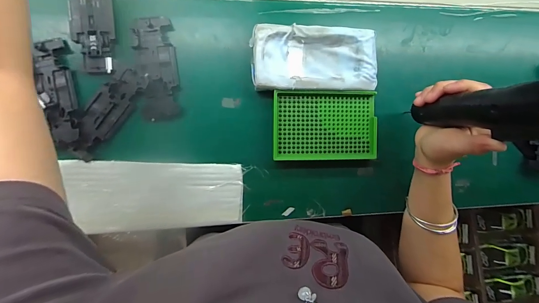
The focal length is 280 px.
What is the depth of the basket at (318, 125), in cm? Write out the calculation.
Opposite edges: (273, 125), (377, 125)
True span ≈ 13.9 cm
Span in the image = 377 − 273 = 104 px
Depth = focal length × true span / span in the image = 280 × 13.9 / 104 = 37.4 cm
